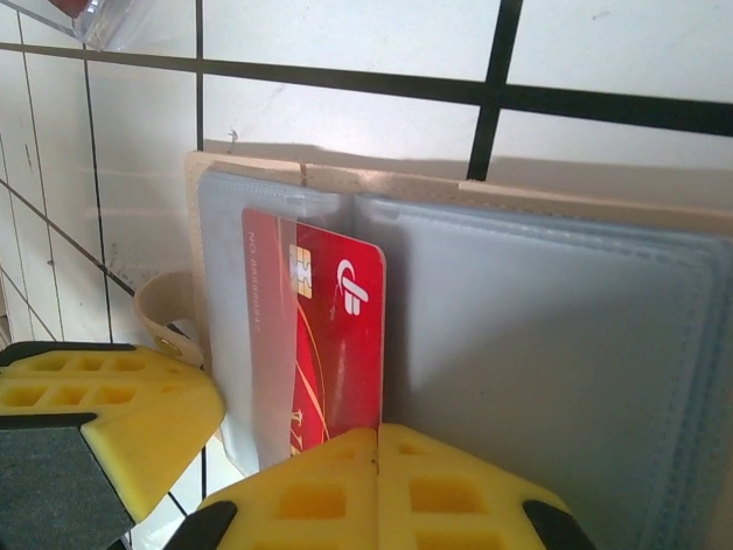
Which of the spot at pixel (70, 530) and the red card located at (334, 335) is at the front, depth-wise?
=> the red card located at (334, 335)
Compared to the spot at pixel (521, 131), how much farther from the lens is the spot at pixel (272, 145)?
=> about 4.5 centimetres
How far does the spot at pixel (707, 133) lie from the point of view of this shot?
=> about 5.9 centimetres
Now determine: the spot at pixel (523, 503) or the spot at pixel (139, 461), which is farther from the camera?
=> the spot at pixel (139, 461)
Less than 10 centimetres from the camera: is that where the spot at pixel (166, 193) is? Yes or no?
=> no
